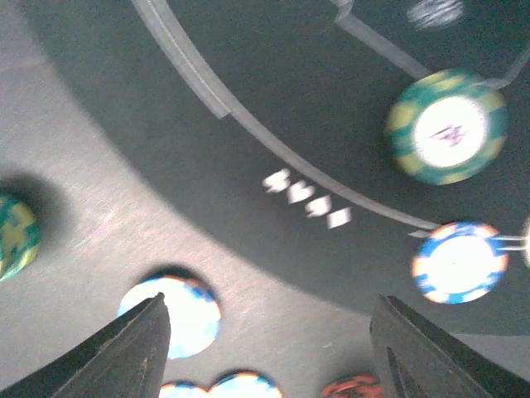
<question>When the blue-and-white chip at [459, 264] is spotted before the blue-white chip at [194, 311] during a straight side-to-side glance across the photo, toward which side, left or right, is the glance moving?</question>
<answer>Left</answer>
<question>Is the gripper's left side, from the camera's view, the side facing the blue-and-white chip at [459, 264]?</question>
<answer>No</answer>
